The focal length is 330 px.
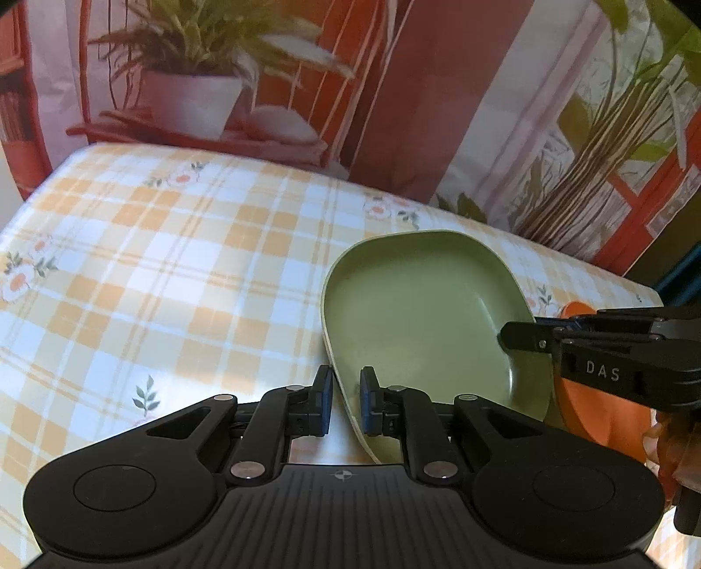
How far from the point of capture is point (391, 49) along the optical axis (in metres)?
0.25

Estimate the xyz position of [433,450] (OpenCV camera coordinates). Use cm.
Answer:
(2.0, 3.5, 6.5)

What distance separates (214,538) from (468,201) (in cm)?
42.4

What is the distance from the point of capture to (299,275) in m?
0.22

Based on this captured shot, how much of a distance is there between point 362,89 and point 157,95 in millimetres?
246

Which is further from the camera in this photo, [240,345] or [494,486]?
[240,345]

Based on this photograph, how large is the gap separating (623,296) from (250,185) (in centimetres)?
49.2

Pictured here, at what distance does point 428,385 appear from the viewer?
0.584 feet

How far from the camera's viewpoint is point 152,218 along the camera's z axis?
220mm

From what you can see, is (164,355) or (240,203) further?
(240,203)

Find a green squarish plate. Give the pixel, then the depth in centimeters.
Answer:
(421, 307), 19.6 centimeters

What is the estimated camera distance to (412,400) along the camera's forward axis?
9.3 centimetres

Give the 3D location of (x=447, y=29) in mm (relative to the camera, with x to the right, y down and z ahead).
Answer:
(96, -249, 218)

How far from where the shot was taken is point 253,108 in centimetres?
31.3

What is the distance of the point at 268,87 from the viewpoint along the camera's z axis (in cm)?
29.1

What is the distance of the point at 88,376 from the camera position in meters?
0.14

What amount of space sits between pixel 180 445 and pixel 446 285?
179mm

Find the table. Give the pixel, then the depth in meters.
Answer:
(175, 263), 0.202 meters

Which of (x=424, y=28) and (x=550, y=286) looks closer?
(x=424, y=28)

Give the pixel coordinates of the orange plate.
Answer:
(591, 407)
